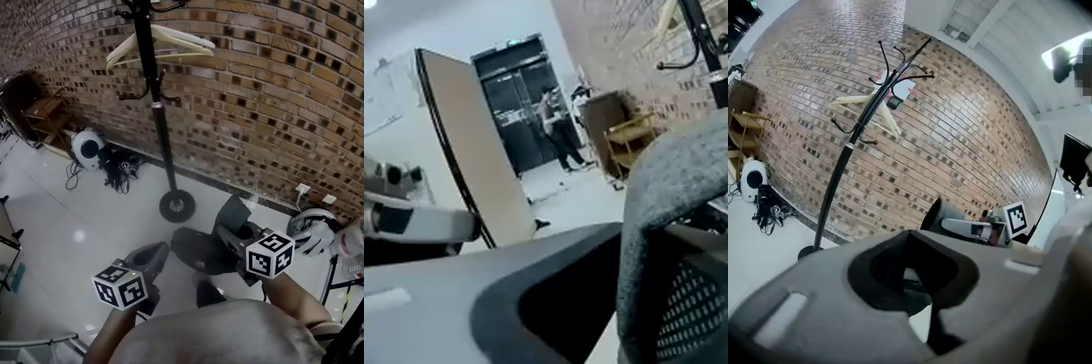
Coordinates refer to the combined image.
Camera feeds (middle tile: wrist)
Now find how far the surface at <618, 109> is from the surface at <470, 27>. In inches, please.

199.2 in.

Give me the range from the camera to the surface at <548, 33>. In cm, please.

535.3 cm.

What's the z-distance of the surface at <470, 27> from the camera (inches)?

215.8 in.

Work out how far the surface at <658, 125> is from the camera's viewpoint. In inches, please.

68.2 in.

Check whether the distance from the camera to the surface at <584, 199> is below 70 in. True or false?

False.

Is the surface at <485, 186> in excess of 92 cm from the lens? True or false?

True.

